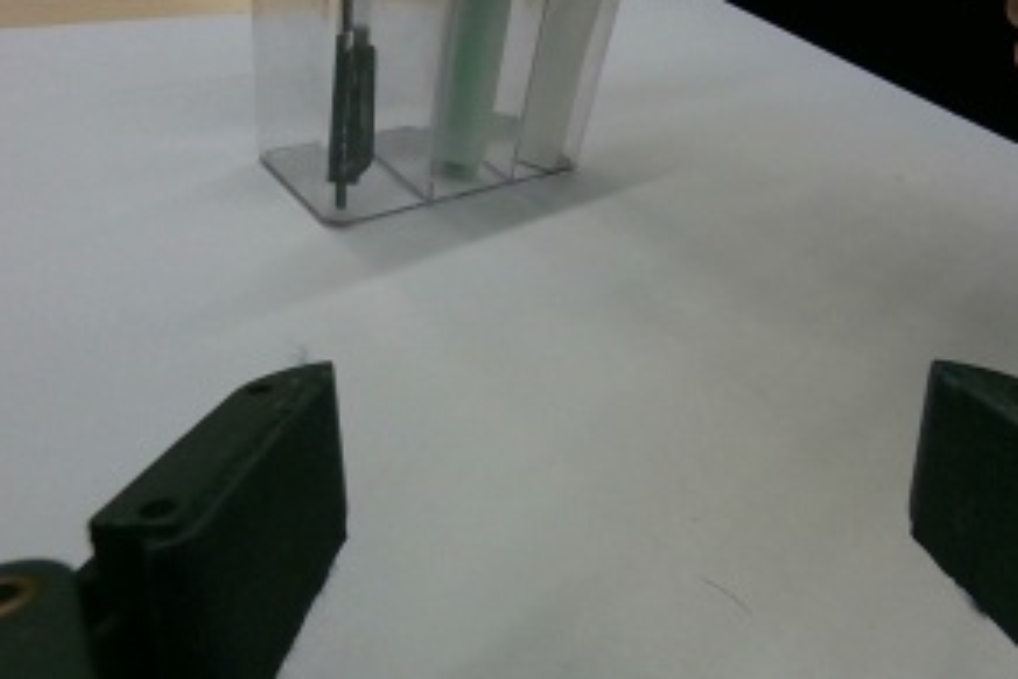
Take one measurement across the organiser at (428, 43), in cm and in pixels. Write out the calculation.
Physical size ≈ 13.1 cm
Edge pixels: (257, 77), (596, 77)
Size in pixels = 596 - 257 = 339 px
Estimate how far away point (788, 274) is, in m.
0.320
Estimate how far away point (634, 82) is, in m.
0.453
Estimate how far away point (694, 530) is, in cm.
20.6
